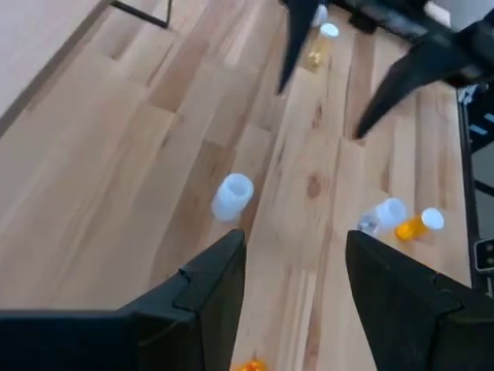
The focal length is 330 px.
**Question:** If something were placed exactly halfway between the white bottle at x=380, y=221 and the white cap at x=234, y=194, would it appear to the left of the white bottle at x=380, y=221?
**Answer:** yes

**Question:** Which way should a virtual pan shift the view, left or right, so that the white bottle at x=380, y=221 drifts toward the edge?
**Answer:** left

